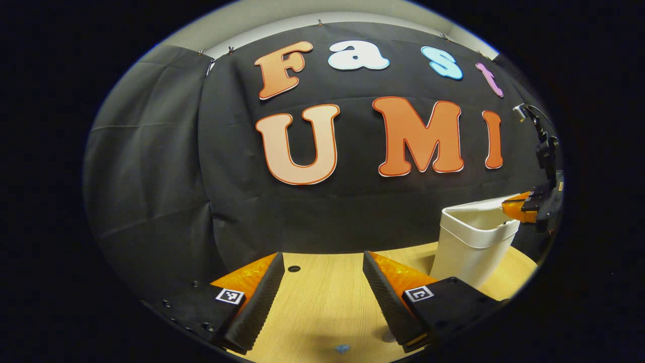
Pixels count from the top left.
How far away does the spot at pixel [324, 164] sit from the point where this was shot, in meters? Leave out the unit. 0.542
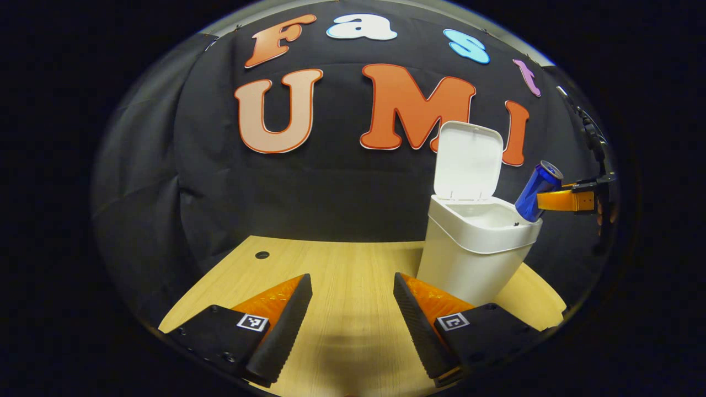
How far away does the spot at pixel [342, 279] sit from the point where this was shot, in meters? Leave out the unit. 0.482
